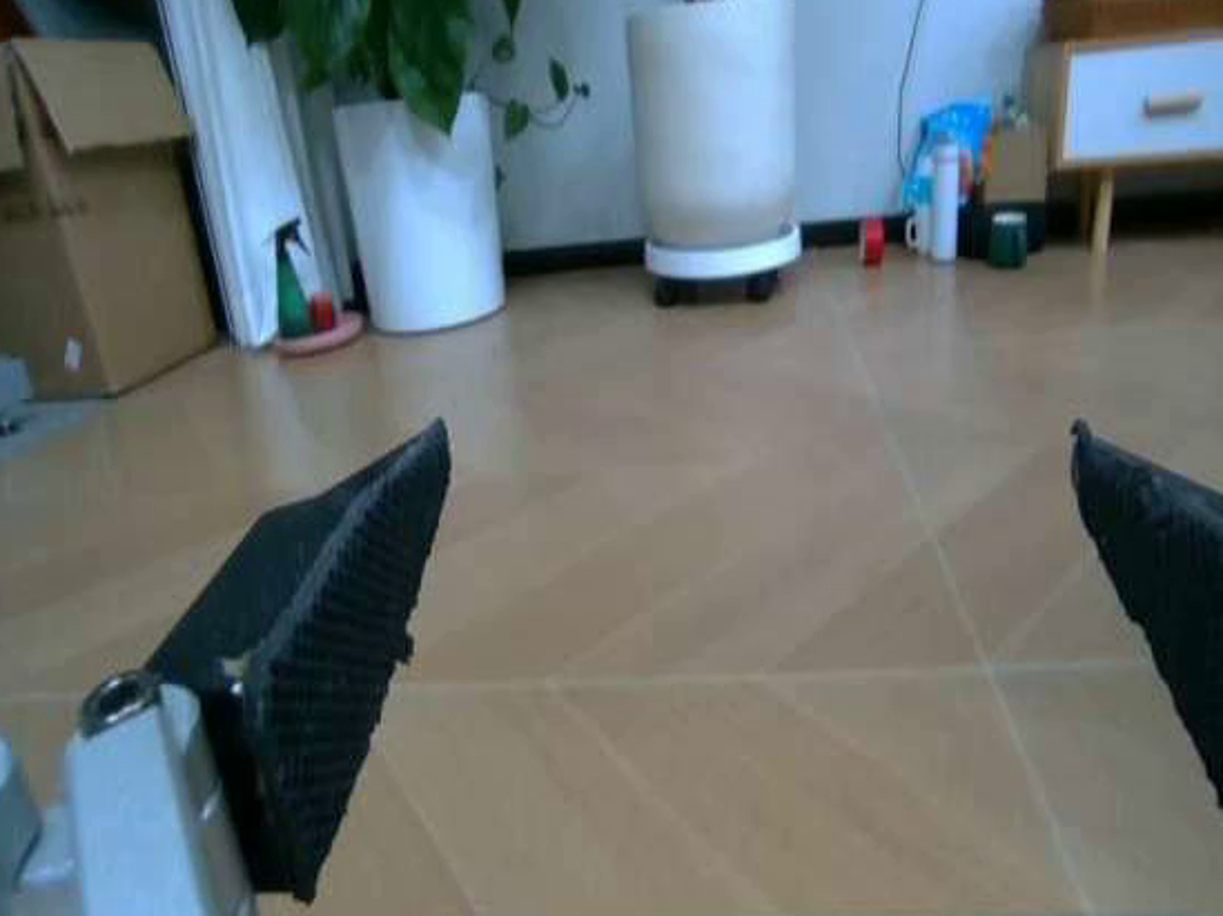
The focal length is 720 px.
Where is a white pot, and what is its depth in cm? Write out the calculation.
Position in the image: (417, 183)
Edge pixels: (351, 220), (496, 207)
Span in pixels = sqrt((496 - 351)^2 + (220 - 207)^2) = 146 px
Physical span: about 34.5 cm
Distance = focal length * physical span / span in pixels = 720 * 34.5 / 146 = 170.1 cm
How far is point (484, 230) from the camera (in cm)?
182.7
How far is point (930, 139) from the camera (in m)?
1.99
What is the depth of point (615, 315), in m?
1.77
